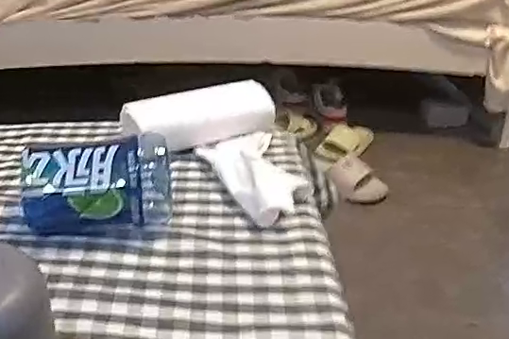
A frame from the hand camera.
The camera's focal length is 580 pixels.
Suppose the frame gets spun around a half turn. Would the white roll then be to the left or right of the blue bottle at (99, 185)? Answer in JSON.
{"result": "left"}
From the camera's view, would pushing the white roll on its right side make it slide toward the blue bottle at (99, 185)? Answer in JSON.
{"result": "yes"}
